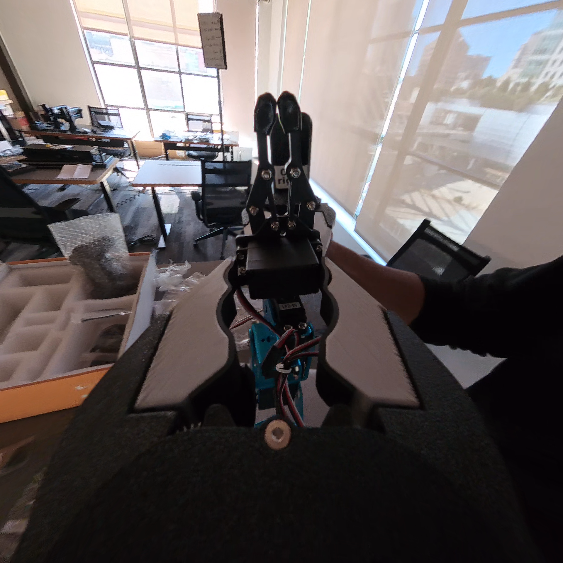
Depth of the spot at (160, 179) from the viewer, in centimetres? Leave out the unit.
218.2
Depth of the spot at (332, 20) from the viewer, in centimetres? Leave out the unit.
266.7
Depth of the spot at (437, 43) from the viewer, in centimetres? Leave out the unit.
160.0
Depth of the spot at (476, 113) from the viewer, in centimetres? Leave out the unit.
145.1
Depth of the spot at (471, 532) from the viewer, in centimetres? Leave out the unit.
3.9
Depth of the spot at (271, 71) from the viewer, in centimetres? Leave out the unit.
479.5
